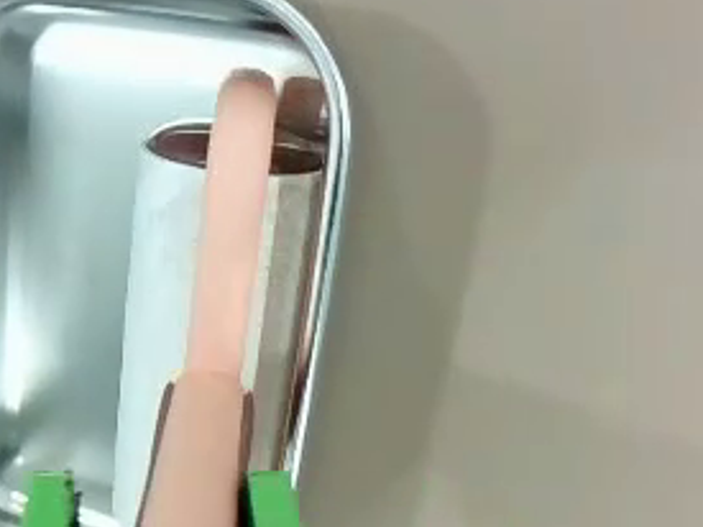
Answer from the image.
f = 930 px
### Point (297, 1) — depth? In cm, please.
22.8 centimeters

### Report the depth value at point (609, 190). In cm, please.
22.7 centimeters

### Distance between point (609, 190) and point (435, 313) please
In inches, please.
2.2 inches

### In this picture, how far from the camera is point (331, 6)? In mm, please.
227 millimeters

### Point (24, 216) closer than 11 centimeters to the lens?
no

